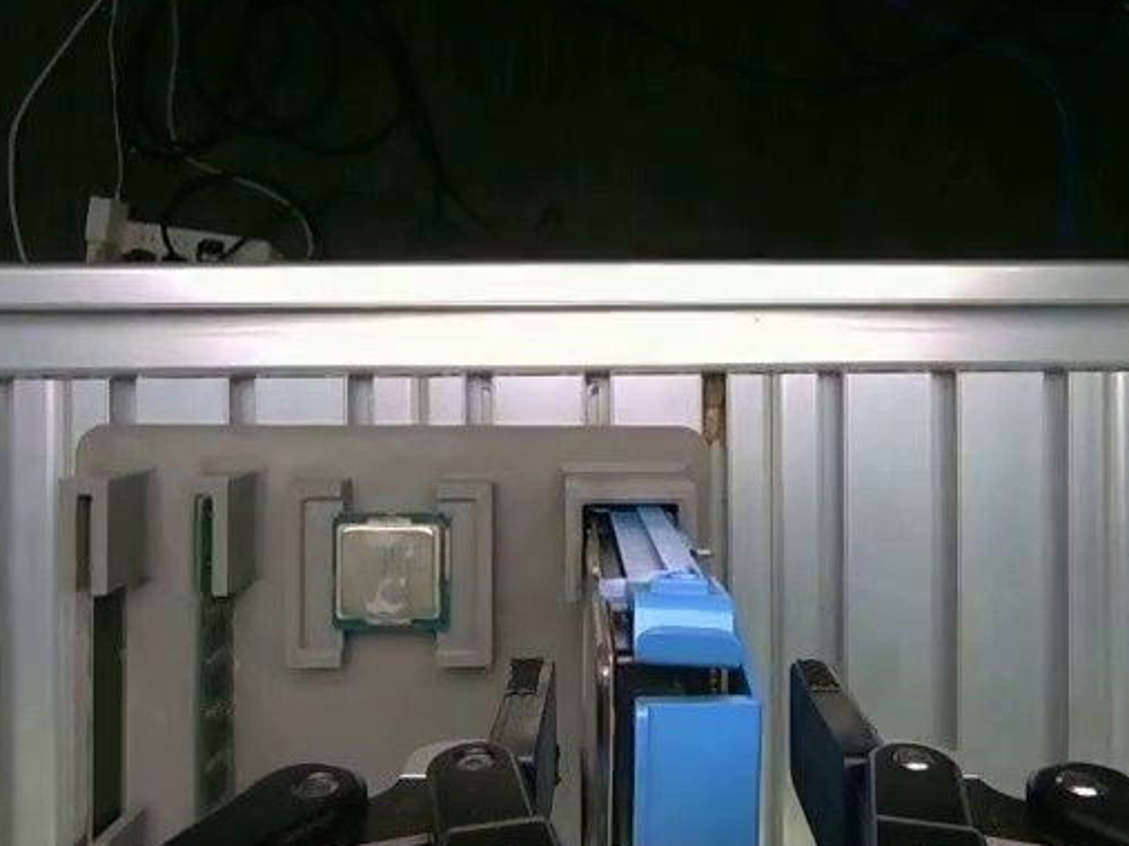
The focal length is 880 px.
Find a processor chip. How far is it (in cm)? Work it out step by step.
Location: (388, 573)
Endpoints: (388, 627), (391, 516)
Apparent size = sqrt((391 - 388)^2 + (627 - 516)^2) = 111 px
Real size ≈ 3.5 cm
Distance = focal length * real size / apparent size = 880 * 3.5 / 111 = 27.7 cm
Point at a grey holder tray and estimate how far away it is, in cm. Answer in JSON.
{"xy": [163, 453], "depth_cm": 28.3}
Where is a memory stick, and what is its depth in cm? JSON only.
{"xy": [212, 680], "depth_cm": 27.0}
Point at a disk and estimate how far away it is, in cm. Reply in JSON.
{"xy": [695, 769], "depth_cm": 14.0}
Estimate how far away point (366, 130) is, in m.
1.128
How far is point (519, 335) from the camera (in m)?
0.299
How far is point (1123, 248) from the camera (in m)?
1.170
